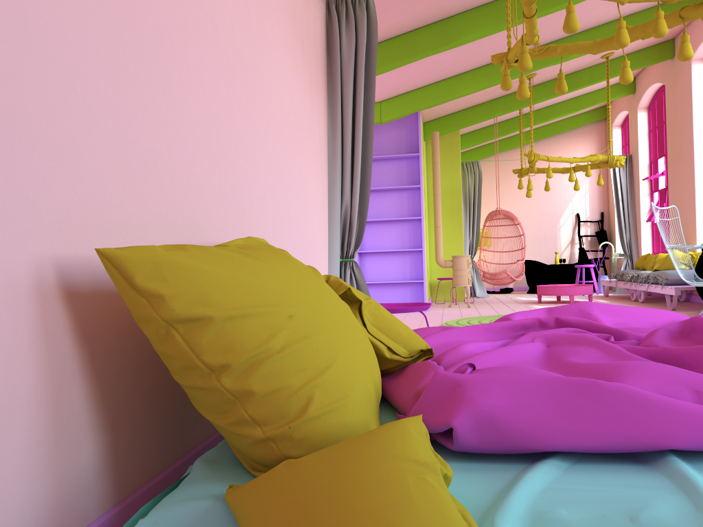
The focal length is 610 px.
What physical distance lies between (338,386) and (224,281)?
362 millimetres

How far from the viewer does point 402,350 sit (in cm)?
216

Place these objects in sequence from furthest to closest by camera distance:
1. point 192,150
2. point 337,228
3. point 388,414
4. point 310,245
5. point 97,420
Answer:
point 337,228 > point 310,245 > point 192,150 > point 388,414 > point 97,420

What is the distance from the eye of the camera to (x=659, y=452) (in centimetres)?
141

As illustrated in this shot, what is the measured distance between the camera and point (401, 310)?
350 centimetres

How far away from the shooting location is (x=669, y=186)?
9987 millimetres

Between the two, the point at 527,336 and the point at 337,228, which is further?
the point at 337,228

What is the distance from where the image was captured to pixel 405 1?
5.48 meters

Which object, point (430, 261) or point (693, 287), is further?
point (430, 261)

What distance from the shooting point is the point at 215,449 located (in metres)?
1.65

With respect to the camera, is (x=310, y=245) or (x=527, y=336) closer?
(x=527, y=336)

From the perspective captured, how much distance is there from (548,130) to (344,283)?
1295cm

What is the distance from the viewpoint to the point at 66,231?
54.7 inches

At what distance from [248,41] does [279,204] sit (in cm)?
81

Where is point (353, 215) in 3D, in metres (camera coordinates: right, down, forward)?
(0.01, -0.41, 4.52)

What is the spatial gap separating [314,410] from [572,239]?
1358 cm

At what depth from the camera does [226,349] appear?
1.35 metres

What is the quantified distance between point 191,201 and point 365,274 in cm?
735

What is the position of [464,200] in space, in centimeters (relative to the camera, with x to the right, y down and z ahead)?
(230, -142, 1240)

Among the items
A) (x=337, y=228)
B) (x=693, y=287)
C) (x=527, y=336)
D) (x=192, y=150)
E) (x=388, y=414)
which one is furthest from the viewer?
(x=693, y=287)

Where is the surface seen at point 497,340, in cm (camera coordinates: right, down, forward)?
(59, 28, 247)

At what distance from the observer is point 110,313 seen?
1561 mm

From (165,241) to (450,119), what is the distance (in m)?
8.88
